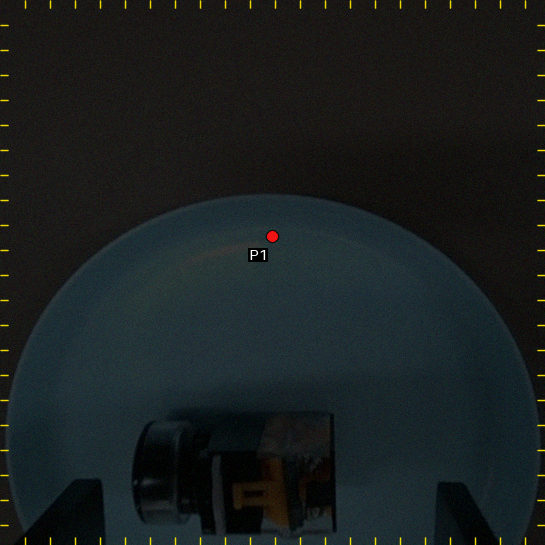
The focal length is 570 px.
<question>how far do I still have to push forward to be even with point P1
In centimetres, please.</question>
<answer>3.2</answer>
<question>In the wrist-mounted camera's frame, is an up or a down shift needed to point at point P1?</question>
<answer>up</answer>
